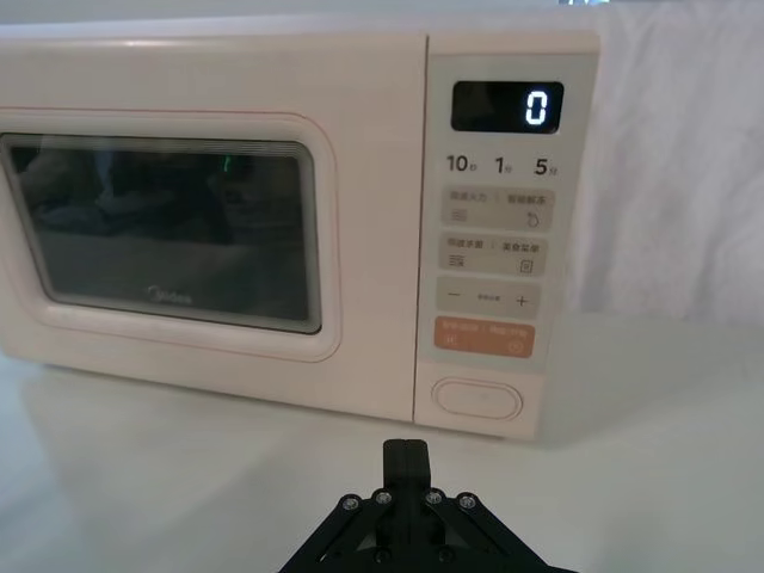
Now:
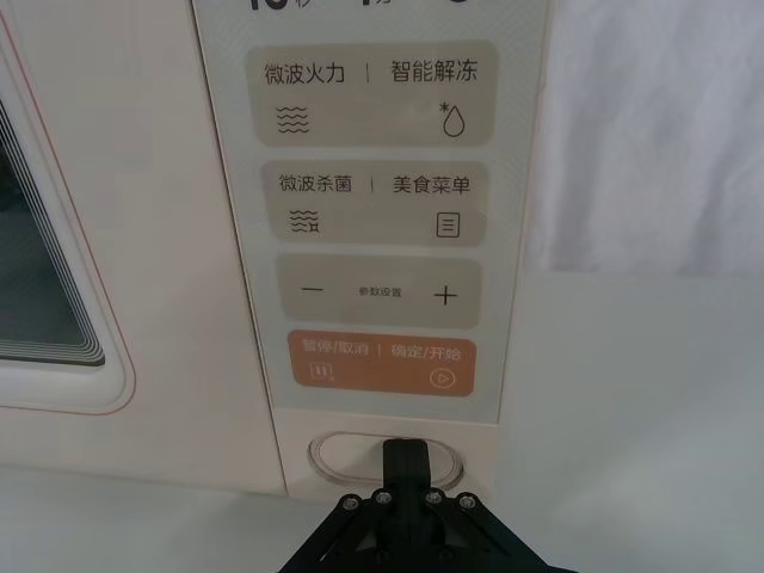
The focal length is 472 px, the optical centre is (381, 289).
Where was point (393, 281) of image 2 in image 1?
[496, 292]
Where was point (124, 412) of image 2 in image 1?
[326, 362]
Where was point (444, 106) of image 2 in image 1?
[529, 214]
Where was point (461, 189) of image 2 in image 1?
[534, 250]
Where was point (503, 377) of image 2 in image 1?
[548, 348]
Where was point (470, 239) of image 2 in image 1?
[537, 273]
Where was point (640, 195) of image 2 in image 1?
[651, 257]
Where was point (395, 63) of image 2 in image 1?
[510, 195]
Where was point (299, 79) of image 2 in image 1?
[465, 198]
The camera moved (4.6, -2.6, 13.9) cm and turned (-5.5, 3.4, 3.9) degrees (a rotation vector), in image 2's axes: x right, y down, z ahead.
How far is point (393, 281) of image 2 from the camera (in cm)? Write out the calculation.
Match in image 1: (496, 292)
Lens distortion: small
With the camera's turn undone = (496, 292) rotated by (5.5, -3.4, -3.9) degrees = (466, 240)
Parallax in x = 466 − 393 = 73 px
Pixels from centre = 466 − 381 = 85 px
Depth = (focal length × move right − pixels from centre × move ahead) / parallax = (472 × 4.6 − 85 × 13.9) / 73 = (2171.2 − 1181.5) / 73 = 989.7 / 73 = 13.6 cm
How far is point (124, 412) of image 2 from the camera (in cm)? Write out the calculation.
Match in image 1: (326, 362)
Lens distortion: small
With the camera's turn undone = (326, 362) rotated by (5.5, -3.4, -3.9) degrees = (302, 321)
Parallax in x = 302 − 124 = 178 px
Pixels from centre = 302 − 381 = -79 px
Depth = (focal length × move right − pixels from centre × move ahead) / parallax = (472 × 4.6 − (-79) × 13.9) / 178 = (2171.2 − (-1098.1)) / 178 = 3269.3 / 178 = 18.4 cm
